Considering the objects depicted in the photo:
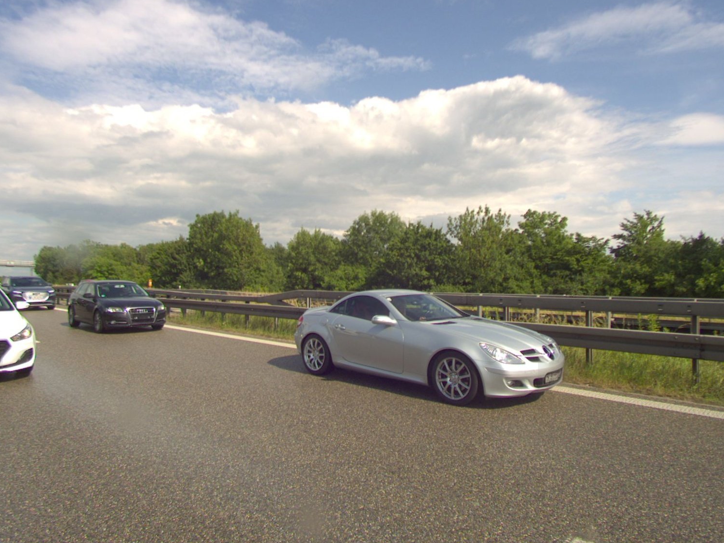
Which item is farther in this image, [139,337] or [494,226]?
[494,226]

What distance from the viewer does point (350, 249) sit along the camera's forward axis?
52.6 meters

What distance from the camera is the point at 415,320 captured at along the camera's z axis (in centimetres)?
642

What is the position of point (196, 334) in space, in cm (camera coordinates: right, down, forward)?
(-437, 162, 1258)

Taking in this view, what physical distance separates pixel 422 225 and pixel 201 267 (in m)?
35.5

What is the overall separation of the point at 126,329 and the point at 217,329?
2483 mm

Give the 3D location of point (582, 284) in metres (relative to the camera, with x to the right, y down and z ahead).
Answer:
(15.17, 0.82, 34.02)

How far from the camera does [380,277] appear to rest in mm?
43823

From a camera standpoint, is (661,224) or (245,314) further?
(661,224)

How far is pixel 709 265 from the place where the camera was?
27.4m

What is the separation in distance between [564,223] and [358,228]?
66.2 feet

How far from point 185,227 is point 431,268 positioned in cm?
4397

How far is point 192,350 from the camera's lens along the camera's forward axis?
978cm

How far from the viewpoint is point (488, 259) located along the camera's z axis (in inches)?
1669

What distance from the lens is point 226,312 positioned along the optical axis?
549 inches

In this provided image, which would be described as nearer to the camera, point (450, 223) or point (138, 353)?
point (138, 353)

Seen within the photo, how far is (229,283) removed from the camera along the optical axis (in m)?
64.2

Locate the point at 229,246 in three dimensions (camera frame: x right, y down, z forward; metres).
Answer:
(-17.50, -3.16, 62.80)

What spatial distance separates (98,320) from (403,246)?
29140 millimetres

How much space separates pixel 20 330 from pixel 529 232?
45.2 m

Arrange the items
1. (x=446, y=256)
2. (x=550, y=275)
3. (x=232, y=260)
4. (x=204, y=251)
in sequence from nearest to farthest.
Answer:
(x=550, y=275)
(x=446, y=256)
(x=232, y=260)
(x=204, y=251)

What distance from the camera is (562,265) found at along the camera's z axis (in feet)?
122

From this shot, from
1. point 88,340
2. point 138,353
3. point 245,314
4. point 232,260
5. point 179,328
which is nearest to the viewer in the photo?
point 138,353
